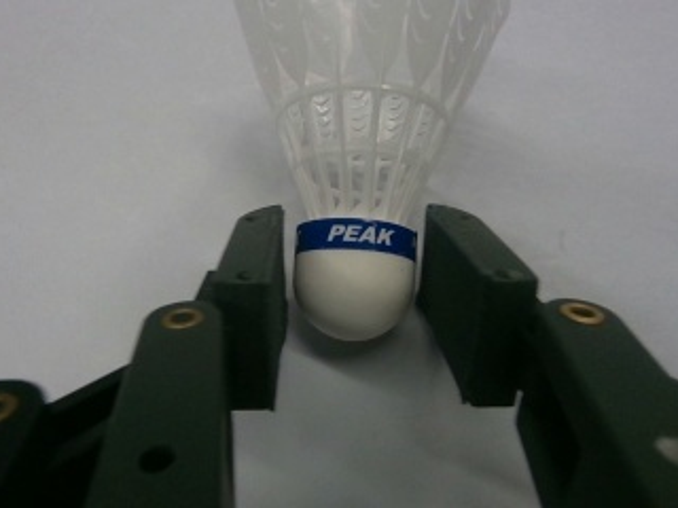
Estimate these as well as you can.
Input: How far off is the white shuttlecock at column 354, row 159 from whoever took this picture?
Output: Estimated at 8.8 centimeters.
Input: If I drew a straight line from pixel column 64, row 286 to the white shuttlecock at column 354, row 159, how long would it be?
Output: That's roughly 8.4 centimeters.
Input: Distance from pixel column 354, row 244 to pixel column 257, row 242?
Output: I'd say 1.8 centimeters.
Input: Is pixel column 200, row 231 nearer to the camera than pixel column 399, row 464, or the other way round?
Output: It's pixel column 399, row 464.
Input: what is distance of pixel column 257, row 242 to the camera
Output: About 8.6 centimeters from the camera.
